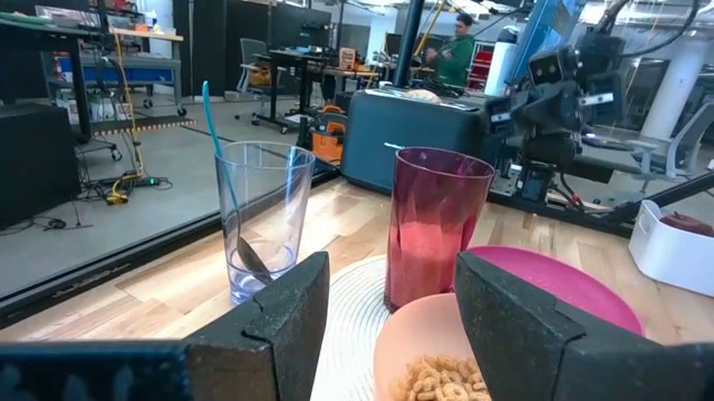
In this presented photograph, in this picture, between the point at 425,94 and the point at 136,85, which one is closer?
the point at 425,94

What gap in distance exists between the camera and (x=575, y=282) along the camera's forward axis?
429 mm

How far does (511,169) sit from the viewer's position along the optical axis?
2.909 feet

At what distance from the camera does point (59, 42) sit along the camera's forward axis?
2422 mm

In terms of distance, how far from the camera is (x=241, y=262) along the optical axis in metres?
0.328

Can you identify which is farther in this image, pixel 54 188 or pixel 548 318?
pixel 54 188

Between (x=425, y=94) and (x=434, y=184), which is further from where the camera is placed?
(x=425, y=94)

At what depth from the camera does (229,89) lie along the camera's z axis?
519.2cm

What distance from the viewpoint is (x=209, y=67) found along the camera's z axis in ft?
15.704

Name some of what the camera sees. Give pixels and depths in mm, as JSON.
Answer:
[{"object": "spoon", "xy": [223, 167], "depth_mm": 290}]

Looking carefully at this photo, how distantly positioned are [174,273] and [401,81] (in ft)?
3.513

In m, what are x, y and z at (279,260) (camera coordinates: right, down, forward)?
(-0.074, 0.052, 0.333)

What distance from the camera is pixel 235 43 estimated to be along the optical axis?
493.7 centimetres

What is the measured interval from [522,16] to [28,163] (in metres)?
2.433

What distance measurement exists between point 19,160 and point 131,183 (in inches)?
28.69

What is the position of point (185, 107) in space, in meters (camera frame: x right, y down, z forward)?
(-2.284, -1.263, 4.701)

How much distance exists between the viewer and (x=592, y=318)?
0.216 feet

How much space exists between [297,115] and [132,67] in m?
1.871
